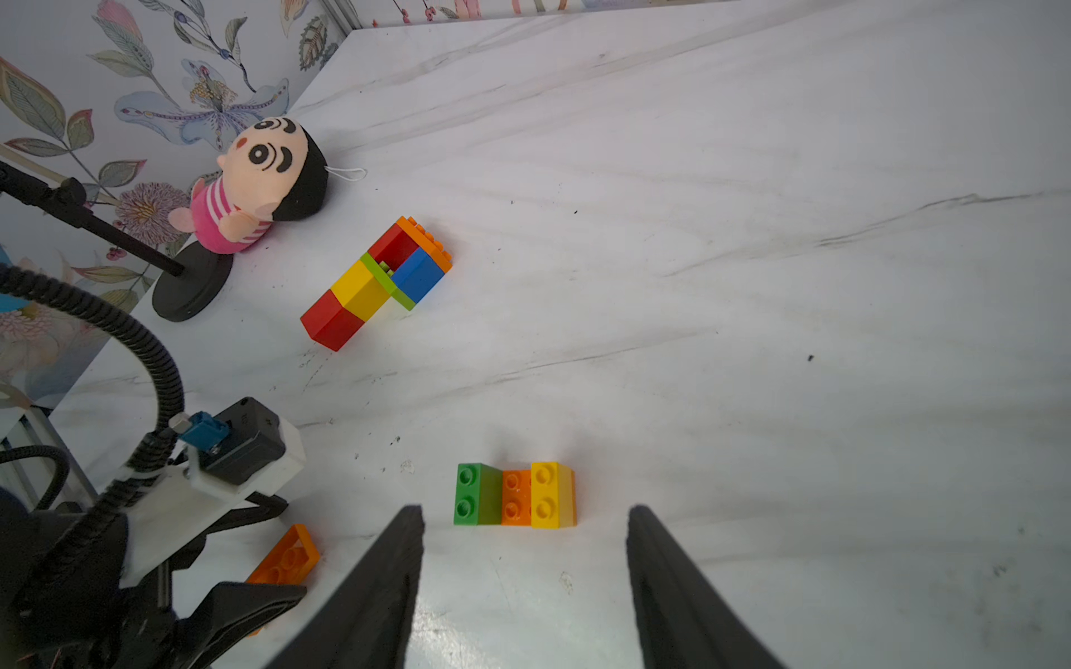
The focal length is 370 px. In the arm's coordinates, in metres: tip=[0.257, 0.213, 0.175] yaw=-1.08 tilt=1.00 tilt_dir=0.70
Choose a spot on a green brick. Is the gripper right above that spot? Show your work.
Green brick: at (477, 500)
Spot straight below the gripper: (606, 540)
Gap right in the picture: about -0.063 m
Gap up in the picture: about 0.018 m
Picture right, in the arm's axes = (cos(yaw), sin(yaw)) = (cos(-1.08), sin(-1.08)) = (0.471, -0.882)
Picture up, in the arm's axes = (-sin(yaw), cos(yaw)) = (0.882, 0.471)
Move = gap right * picture right + gap up * picture up = -0.063 * (0.471, -0.882) + 0.018 * (0.882, 0.471) = (-0.014, 0.064) m
Goal = tip + move = (0.257, 0.213) + (-0.014, 0.064) = (0.243, 0.277) m
Length of the move = sqrt((-0.014)^2 + 0.064^2) = 0.066 m
Lined up (within 0.02 m)? 0.066 >= 0.02, so no
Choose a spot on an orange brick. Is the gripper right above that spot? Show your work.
Orange brick: at (515, 479)
Spot straight below the gripper: (606, 540)
Gap right in the picture: about -0.052 m
Gap up in the picture: about 0.031 m
Picture right, in the arm's axes = (cos(yaw), sin(yaw)) = (cos(-1.08), sin(-1.08)) = (0.471, -0.882)
Picture up, in the arm's axes = (-sin(yaw), cos(yaw)) = (0.882, 0.471)
Move = gap right * picture right + gap up * picture up = -0.052 * (0.471, -0.882) + 0.031 * (0.882, 0.471) = (0.003, 0.060) m
Goal = tip + move = (0.257, 0.213) + (0.003, 0.060) = (0.260, 0.273) m
Length of the move = sqrt(0.003^2 + 0.060^2) = 0.060 m
Lined up (within 0.02 m)? 0.060 >= 0.02, so no
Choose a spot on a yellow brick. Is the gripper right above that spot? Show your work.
Yellow brick: at (552, 477)
Spot straight below the gripper: (606, 540)
Gap right in the picture: about -0.022 m
Gap up in the picture: about 0.029 m
Picture right, in the arm's axes = (cos(yaw), sin(yaw)) = (cos(-1.08), sin(-1.08)) = (0.471, -0.882)
Picture up, in the arm's axes = (-sin(yaw), cos(yaw)) = (0.882, 0.471)
Move = gap right * picture right + gap up * picture up = -0.022 * (0.471, -0.882) + 0.029 * (0.882, 0.471) = (0.015, 0.033) m
Goal = tip + move = (0.257, 0.213) + (0.015, 0.033) = (0.272, 0.246) m
Length of the move = sqrt(0.015^2 + 0.033^2) = 0.036 m
Lined up (within 0.02 m)? 0.036 >= 0.02, so no
